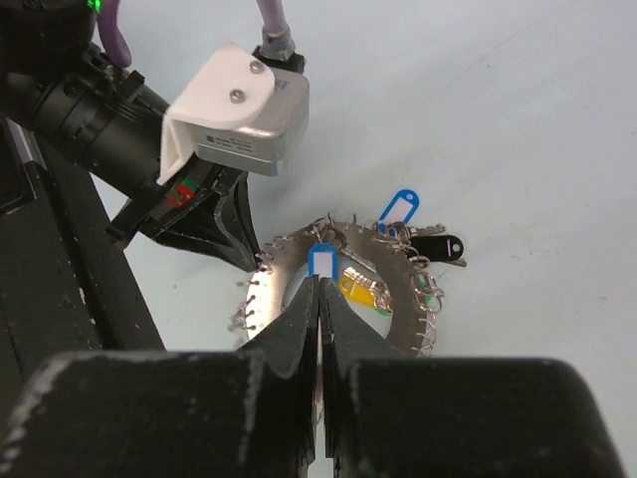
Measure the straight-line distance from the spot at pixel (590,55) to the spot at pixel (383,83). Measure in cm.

21.9 cm

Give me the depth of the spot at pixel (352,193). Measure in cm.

35.2 cm

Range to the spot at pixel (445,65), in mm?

398 mm

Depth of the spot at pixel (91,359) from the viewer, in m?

0.035 m

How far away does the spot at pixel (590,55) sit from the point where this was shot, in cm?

39.9 cm

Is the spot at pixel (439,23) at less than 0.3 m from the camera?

No

